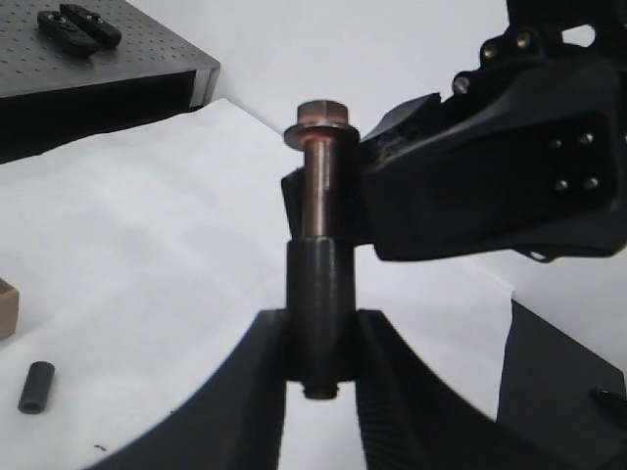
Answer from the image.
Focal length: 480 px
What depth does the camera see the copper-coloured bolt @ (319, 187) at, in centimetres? approximately 12.3 centimetres
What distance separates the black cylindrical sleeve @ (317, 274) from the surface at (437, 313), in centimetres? approximately 55.8 centimetres
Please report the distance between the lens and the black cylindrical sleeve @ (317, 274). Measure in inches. approximately 4.5 inches
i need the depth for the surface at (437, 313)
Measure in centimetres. approximately 63.6 centimetres
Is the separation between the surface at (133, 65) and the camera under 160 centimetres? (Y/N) Y
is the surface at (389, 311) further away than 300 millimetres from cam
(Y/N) Y
